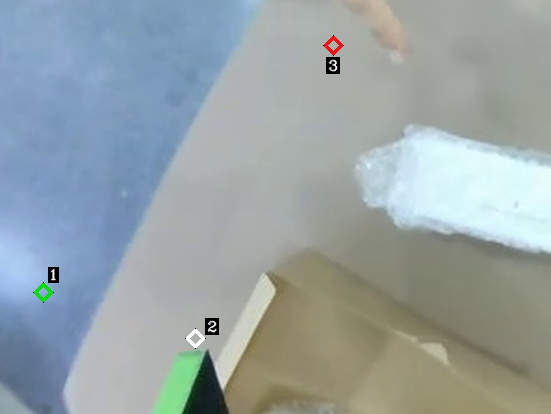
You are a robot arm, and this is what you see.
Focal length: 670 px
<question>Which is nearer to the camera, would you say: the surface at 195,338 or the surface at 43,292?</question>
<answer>surface at 195,338</answer>
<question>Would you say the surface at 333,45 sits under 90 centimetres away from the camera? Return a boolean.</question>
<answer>true</answer>
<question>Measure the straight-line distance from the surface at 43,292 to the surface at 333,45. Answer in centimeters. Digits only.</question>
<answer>146.3</answer>
